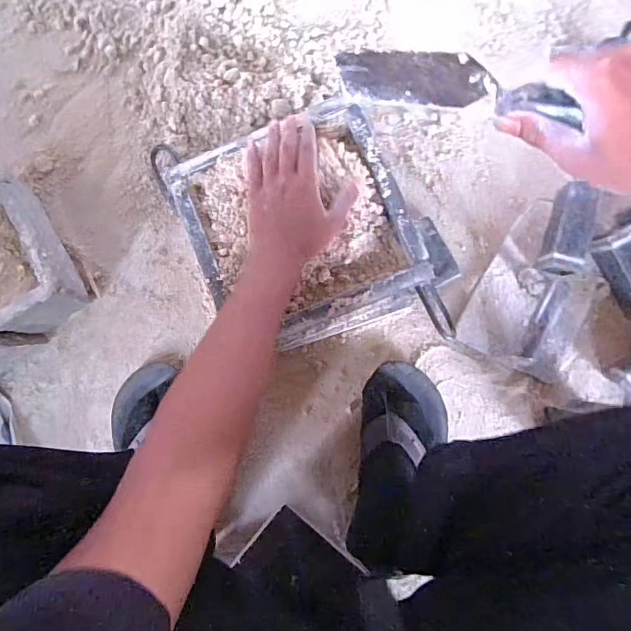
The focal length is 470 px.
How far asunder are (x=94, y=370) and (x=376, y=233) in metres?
0.420

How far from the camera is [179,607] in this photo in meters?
0.249

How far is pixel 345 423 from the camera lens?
64.5cm

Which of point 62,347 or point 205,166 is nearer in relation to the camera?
point 205,166

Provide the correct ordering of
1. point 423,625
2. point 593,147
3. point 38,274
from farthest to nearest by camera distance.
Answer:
point 38,274, point 423,625, point 593,147

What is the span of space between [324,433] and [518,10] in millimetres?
658

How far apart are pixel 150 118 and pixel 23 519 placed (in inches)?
21.72

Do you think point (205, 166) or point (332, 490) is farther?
point (332, 490)

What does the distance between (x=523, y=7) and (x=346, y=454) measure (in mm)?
679

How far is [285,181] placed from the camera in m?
0.496

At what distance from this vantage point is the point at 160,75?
2.135 ft

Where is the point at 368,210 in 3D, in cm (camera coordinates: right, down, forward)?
(5.4, -11.9, 55.0)

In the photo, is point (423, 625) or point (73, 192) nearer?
point (423, 625)

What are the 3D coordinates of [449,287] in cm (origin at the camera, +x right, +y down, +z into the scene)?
(17.3, -3.7, 67.1)

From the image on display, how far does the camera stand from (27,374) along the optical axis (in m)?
0.614

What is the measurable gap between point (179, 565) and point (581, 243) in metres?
0.603

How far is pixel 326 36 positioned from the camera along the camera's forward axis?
69.2cm

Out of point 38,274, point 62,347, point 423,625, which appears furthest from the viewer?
point 62,347

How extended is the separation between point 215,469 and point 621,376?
0.555 meters

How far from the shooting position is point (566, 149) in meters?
0.343

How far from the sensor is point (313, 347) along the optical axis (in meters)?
0.645

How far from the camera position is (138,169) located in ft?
2.139

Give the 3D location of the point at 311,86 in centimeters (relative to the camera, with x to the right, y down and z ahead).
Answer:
(-1.2, -31.8, 66.8)
